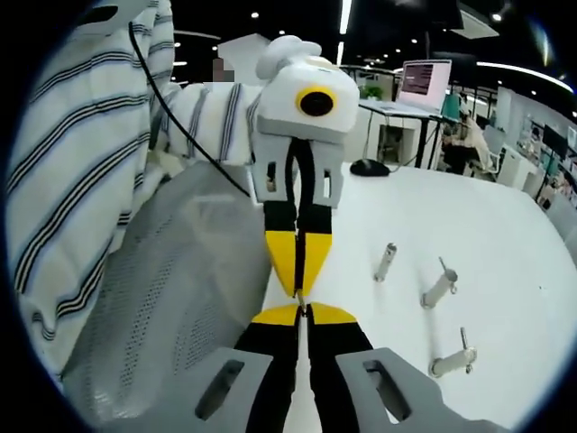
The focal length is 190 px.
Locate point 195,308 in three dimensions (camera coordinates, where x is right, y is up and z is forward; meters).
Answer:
(-0.116, -0.100, 0.175)

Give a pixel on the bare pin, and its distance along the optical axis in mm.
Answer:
(387, 262), 211 mm

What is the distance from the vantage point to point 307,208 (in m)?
0.141

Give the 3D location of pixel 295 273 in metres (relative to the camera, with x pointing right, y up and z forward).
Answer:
(-0.002, -0.037, 0.129)

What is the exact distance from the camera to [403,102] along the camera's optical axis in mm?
657

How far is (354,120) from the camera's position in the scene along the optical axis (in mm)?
129

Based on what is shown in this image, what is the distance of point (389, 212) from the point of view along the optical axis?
1.154 feet

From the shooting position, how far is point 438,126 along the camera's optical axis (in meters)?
1.287

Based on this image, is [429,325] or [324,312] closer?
[324,312]

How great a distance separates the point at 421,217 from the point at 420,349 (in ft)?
0.865

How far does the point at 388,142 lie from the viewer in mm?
2004

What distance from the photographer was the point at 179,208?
20.4 centimetres

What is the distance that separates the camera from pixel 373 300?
0.705 ft

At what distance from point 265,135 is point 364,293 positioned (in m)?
0.215

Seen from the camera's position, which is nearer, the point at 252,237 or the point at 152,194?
the point at 152,194

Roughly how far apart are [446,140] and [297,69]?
2.396 meters

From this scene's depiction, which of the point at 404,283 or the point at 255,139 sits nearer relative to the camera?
the point at 255,139

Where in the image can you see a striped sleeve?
[82,180]

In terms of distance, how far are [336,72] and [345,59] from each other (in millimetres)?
5514
